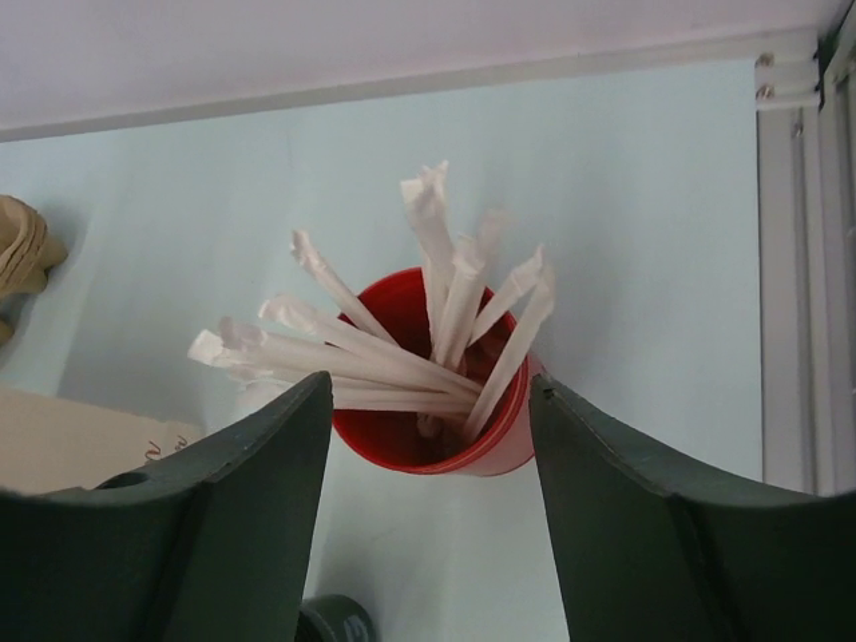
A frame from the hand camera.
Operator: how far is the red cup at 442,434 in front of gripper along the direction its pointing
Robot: I'd say 10.0 cm.
